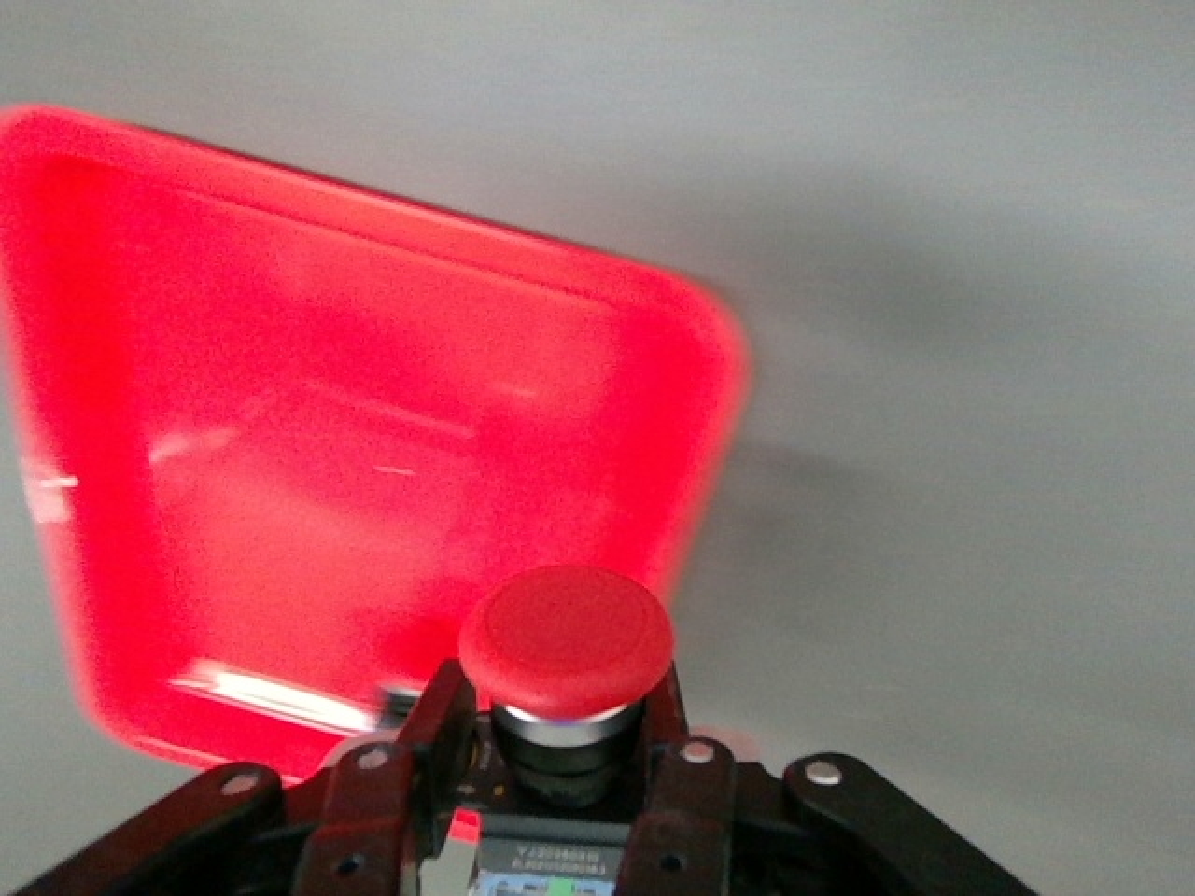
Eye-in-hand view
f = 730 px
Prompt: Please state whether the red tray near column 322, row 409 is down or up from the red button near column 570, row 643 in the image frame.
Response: up

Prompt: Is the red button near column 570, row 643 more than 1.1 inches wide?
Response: yep

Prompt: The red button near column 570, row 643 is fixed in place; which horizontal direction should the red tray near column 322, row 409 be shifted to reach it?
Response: right

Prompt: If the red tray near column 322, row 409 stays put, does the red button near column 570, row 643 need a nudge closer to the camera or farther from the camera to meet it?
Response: farther

